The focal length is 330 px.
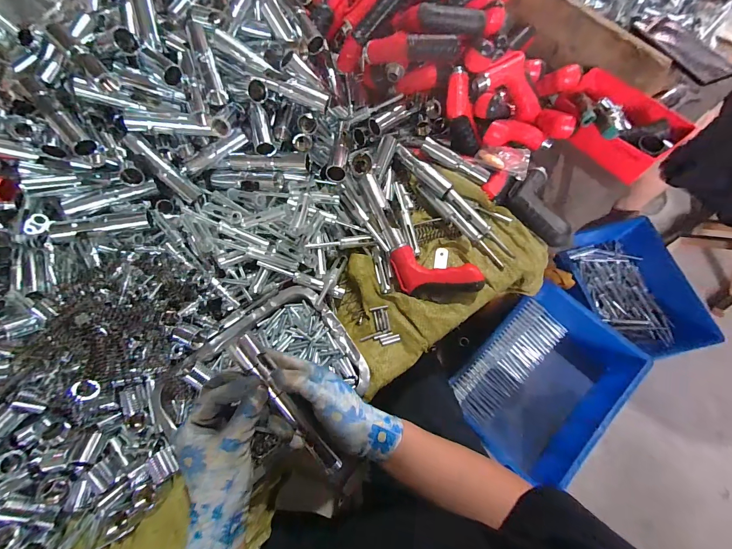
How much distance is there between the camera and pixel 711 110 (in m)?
0.680

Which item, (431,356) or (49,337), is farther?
(431,356)

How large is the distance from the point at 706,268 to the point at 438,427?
1.228m

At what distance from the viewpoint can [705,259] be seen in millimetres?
1126

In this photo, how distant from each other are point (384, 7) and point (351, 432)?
0.579 m

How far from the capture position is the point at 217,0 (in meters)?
0.535

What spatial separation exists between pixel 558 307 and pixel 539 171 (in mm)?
479

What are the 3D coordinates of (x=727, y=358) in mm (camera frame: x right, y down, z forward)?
(1171, 273, 1062)

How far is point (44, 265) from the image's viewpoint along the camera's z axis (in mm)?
457

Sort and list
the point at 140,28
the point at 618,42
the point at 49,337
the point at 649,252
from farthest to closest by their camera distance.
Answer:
the point at 649,252
the point at 618,42
the point at 140,28
the point at 49,337

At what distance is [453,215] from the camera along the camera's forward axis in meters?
0.519

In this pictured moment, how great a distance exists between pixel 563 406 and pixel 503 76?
76.0cm

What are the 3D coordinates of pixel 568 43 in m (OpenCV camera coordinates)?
(0.374, -0.427, 0.606)

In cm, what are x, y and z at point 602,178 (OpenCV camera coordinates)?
(40.2, -16.2, 55.7)

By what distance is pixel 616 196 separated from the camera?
561 mm

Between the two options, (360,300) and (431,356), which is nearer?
(360,300)

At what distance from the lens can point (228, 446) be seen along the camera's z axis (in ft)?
0.968

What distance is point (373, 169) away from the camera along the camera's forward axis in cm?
53.0

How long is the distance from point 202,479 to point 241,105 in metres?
0.469

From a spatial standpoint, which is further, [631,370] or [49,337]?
[631,370]

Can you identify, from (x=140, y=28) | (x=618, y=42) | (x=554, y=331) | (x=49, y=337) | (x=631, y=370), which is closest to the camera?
(x=49, y=337)

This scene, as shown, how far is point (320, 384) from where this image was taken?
0.325 meters

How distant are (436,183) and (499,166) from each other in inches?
4.27
